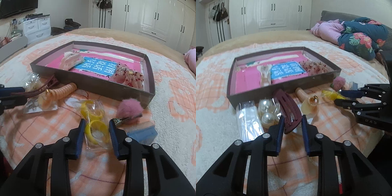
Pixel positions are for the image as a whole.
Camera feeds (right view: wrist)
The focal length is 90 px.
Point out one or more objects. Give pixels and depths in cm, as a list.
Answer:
- brown tray (253, 96): 16.6 cm
- dark red hair clip (289, 108): 13.7 cm

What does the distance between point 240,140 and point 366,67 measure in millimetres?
583

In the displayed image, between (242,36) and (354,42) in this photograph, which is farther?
(242,36)

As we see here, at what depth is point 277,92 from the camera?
17.2cm

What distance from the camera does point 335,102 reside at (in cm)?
18.4

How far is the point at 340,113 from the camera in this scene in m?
0.172

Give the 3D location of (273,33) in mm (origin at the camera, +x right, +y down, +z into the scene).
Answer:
(-270, -856, 999)

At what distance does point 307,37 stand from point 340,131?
945mm

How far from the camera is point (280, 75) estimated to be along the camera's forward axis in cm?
25.5

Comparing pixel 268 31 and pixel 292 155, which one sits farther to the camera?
pixel 268 31

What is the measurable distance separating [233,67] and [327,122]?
29.4cm

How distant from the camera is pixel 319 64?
0.264 metres

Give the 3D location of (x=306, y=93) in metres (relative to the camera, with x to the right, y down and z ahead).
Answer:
(0.031, -0.011, 0.216)

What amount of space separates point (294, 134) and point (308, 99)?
0.198 ft

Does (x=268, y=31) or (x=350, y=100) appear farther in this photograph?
(x=268, y=31)

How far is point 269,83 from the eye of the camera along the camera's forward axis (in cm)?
21.4

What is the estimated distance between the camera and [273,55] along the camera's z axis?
0.342 m

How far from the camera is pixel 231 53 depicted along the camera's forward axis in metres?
0.413
